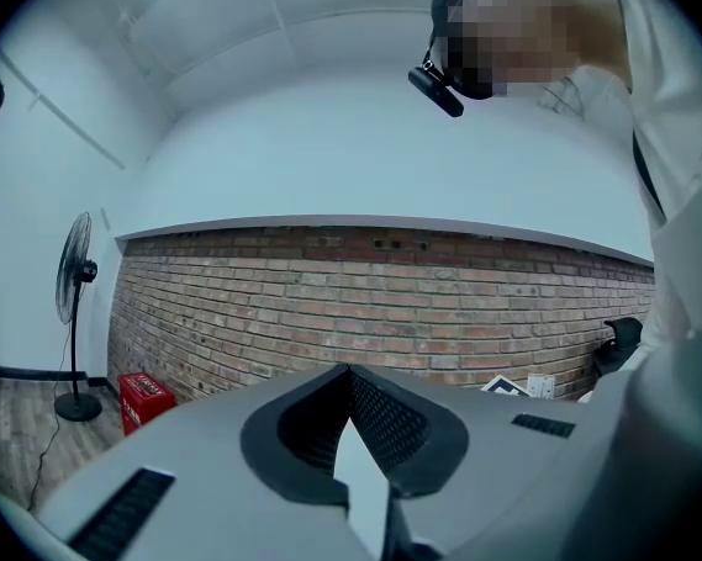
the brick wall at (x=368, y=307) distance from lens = 761mm
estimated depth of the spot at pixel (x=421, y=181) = 701mm
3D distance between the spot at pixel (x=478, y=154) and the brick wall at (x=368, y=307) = 932mm
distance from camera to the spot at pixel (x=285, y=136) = 887mm
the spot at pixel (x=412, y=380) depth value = 89mm
